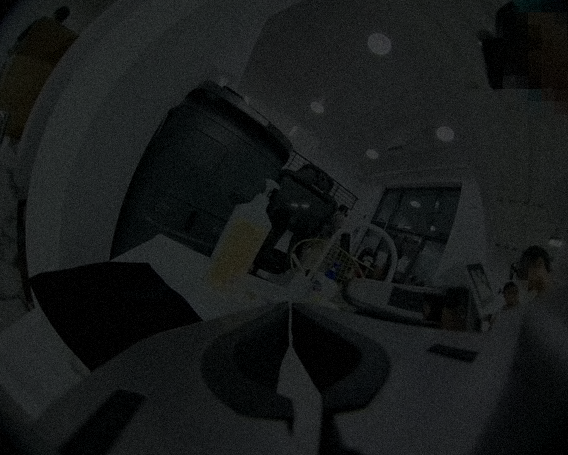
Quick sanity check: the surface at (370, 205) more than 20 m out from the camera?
No
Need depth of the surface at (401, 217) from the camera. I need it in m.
About 4.96 m
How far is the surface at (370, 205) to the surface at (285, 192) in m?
About 6.77 m
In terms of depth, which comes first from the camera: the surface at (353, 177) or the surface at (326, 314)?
The surface at (326, 314)
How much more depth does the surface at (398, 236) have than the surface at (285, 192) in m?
About 3.59 m
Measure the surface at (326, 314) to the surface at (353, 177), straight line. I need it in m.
About 7.99 m
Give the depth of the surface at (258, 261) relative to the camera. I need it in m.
About 1.09 m
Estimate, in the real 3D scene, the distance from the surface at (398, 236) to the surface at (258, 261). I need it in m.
About 5.55 m
